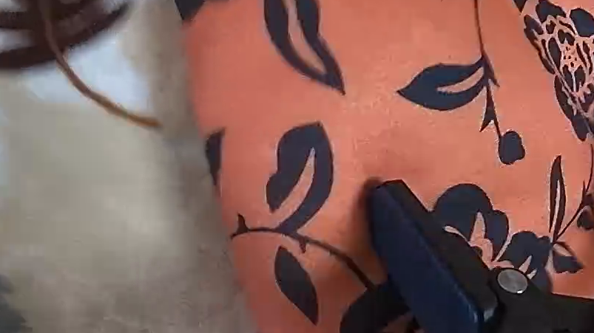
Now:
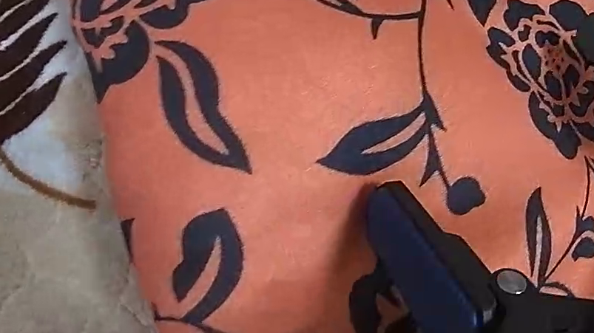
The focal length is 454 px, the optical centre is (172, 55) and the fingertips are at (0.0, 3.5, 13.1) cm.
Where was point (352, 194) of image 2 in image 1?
[428, 125]
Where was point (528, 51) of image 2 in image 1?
[552, 43]
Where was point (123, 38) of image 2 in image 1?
out of view
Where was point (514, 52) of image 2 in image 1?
[543, 41]
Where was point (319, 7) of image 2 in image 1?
out of view
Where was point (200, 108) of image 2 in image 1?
[302, 30]
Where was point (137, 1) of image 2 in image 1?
out of view
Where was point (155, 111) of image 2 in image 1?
[258, 27]
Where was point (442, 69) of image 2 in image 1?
[493, 37]
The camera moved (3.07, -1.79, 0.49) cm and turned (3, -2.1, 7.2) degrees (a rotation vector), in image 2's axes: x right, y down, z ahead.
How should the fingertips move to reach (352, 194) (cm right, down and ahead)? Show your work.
In image 1: (428, 125)
Lens distortion: too large to triangulate
Estimated depth ≈ 9.8 cm
Right of the camera ≈ 4.2 cm
Down from the camera ≈ 3.3 cm
Offset = (right, down, depth) − fingertips = (4.2, 3.3, 9.8) − (0.0, 3.5, 13.1) = (4.2, -0.2, -3.3) cm
Between the fingers? maybe
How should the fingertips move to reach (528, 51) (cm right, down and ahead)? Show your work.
In image 1: (552, 43)
Lens distortion: too large to triangulate
Estimated depth ≈ 12.4 cm
Right of the camera ≈ 12.6 cm
Down from the camera ≈ -0.1 cm
Offset = (right, down, depth) − fingertips = (12.6, -0.1, 12.4) − (0.0, 3.5, 13.1) = (12.6, -3.6, -0.7) cm
Between the fingers? no
